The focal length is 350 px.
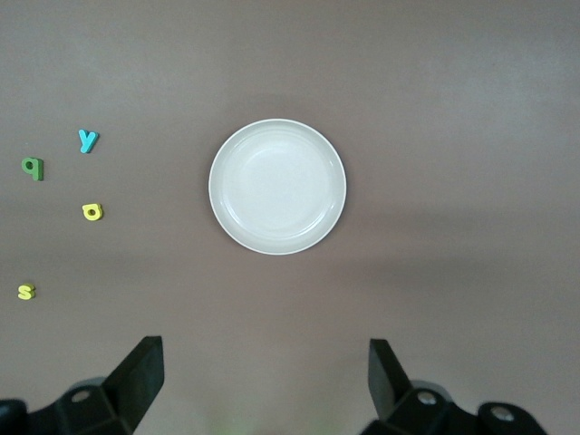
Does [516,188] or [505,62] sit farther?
[516,188]

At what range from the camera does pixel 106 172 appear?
521 millimetres

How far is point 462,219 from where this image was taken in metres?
0.55

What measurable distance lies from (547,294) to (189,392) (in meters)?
0.63

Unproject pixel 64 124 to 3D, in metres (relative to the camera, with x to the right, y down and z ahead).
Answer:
(-0.330, -0.137, 0.503)

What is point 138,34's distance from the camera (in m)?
0.48

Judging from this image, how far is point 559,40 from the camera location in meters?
0.49

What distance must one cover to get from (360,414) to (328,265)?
29.7 cm

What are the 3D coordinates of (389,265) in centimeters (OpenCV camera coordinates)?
(15.5, 7.4, 56.2)

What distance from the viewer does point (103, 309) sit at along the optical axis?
1.885 feet

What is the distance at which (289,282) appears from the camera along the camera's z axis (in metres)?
0.57

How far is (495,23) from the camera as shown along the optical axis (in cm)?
48.0

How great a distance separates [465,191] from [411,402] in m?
0.50

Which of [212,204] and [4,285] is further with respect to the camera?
[4,285]

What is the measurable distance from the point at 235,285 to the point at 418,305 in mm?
303

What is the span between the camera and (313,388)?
616mm
